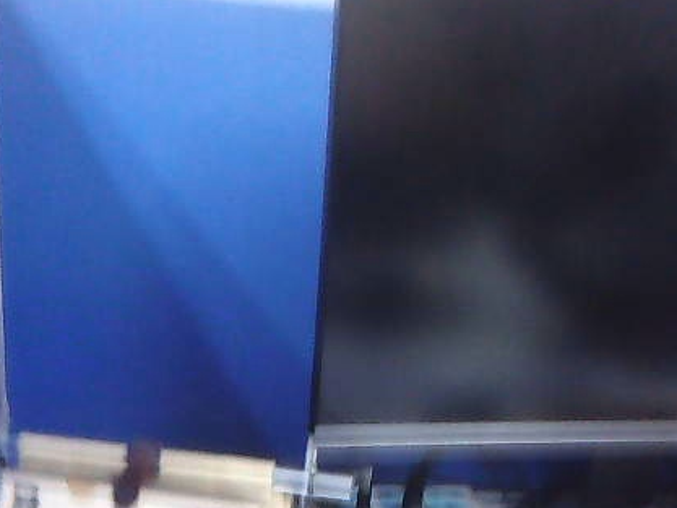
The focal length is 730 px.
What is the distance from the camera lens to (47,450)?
1.472 feet

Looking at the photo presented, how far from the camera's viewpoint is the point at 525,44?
0.452 meters

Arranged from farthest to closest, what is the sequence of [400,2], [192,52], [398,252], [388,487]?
[388,487]
[192,52]
[398,252]
[400,2]

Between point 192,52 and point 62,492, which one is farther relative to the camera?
point 192,52

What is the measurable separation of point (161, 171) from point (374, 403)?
0.248 metres

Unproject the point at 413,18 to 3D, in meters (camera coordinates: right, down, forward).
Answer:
(0.044, -0.139, 0.438)

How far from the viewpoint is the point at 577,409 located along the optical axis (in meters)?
0.527

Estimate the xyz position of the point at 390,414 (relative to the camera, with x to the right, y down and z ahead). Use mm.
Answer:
(36, 111, 504)

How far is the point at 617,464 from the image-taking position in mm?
663

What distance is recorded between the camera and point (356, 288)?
47.6cm

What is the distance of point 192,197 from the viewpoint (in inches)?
23.30

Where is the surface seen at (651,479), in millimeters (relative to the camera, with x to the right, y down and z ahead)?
(274, 198, 643)

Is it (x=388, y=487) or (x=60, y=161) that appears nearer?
(x=60, y=161)

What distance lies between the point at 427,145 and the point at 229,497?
244 mm

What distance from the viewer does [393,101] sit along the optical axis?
449 mm

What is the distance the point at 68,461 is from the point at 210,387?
19.5cm

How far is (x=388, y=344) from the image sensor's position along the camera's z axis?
0.490 meters

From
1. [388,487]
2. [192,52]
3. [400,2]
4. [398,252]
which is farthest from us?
[388,487]

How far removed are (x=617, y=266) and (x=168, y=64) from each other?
0.360m

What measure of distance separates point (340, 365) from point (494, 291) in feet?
0.376

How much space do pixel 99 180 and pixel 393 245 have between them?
0.250 metres

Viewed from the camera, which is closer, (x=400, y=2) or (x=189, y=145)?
(x=400, y=2)

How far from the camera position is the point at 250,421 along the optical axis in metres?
0.648
